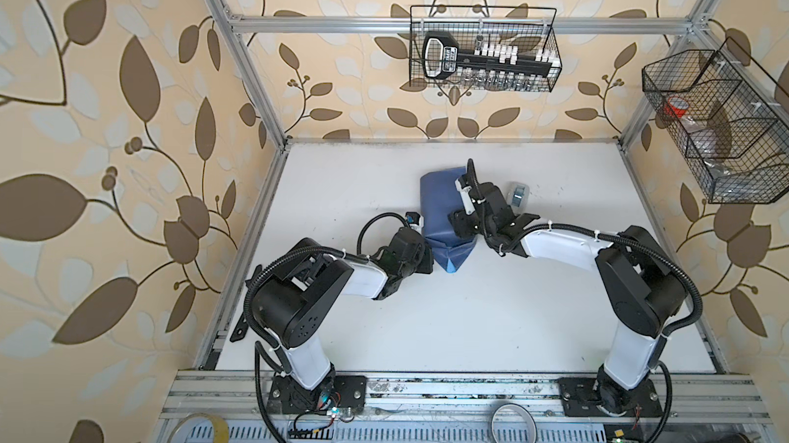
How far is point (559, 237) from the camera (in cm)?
60.3
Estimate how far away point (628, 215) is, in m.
1.038
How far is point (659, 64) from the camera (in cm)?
85.1
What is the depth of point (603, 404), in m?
0.724
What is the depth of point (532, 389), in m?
0.764
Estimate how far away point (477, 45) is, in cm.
81.9
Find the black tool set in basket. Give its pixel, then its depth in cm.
(487, 65), 86.5 cm
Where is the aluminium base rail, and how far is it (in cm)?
(188, 395), 77.1 cm
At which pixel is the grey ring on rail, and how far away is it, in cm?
(533, 438), 71.2 cm
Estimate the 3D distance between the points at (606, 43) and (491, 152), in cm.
45.5
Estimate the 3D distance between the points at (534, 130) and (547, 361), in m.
0.720
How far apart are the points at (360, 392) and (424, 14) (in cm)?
88.9
